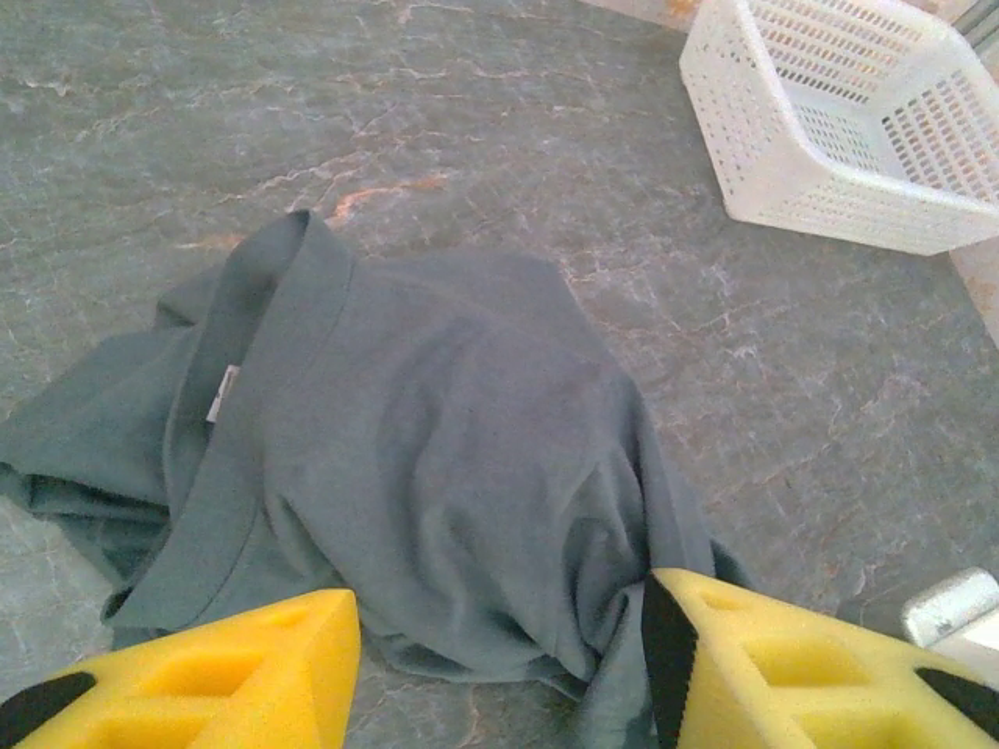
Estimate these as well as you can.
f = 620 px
If I pad the canvas so the small white label at 222,395 ends up centred, which side needs no padding, right or left?
right
Judging by the camera image, is 'the gripper is not to the right of the small white label at 222,395' true or false?
false
